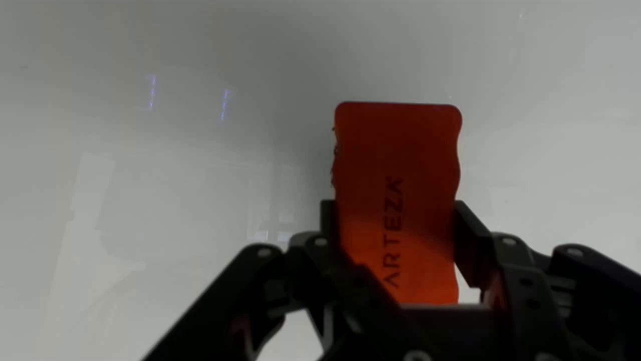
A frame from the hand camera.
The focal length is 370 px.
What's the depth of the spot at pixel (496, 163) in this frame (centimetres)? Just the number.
28.4
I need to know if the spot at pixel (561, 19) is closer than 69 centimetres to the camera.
Yep
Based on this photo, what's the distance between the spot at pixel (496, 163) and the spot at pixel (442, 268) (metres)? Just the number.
0.165
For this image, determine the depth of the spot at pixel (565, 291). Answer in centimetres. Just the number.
11.5
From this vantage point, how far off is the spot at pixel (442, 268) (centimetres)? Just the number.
15.1
